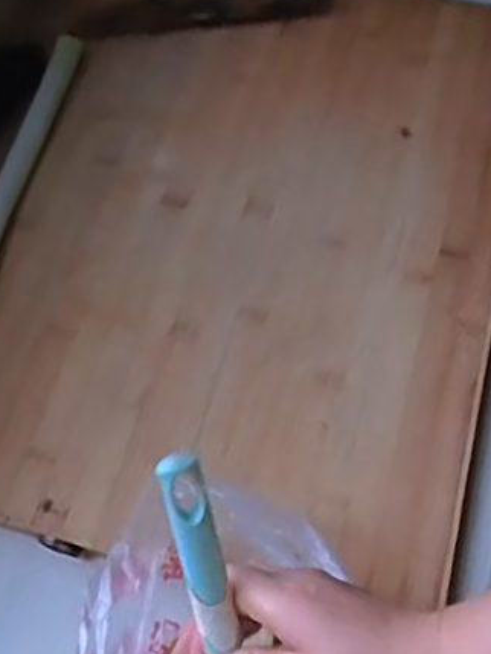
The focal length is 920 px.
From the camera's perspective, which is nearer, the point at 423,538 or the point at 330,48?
the point at 423,538

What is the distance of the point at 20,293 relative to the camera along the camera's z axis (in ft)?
2.230

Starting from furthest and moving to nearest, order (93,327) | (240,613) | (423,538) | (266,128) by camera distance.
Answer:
1. (266,128)
2. (93,327)
3. (423,538)
4. (240,613)

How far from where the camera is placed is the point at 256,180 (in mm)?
726

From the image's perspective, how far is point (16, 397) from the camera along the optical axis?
2.096ft

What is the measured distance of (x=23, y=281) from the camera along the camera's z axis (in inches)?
26.95

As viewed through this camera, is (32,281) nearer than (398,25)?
Yes

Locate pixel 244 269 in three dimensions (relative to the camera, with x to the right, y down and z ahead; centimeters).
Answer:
(-0.1, -4.4, 69.0)

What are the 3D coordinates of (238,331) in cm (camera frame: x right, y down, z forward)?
(-0.5, 0.3, 66.8)

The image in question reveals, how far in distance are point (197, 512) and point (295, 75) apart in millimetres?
466

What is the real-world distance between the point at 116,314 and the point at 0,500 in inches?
6.11

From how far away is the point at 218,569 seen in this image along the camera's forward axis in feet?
1.414

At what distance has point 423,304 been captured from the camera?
0.683 meters

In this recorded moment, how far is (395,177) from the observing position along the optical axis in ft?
2.375

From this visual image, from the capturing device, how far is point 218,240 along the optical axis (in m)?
0.705

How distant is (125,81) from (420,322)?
12.60 inches

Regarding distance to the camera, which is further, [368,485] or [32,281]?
[32,281]

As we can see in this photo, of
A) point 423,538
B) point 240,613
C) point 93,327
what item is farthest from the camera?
point 93,327

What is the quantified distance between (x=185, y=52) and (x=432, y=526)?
0.444 meters

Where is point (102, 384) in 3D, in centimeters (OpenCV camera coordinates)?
(-10.1, 4.1, 64.1)

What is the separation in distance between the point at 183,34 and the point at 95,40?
0.078 meters

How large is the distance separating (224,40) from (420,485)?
41.6 cm

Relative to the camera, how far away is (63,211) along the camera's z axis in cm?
70.4
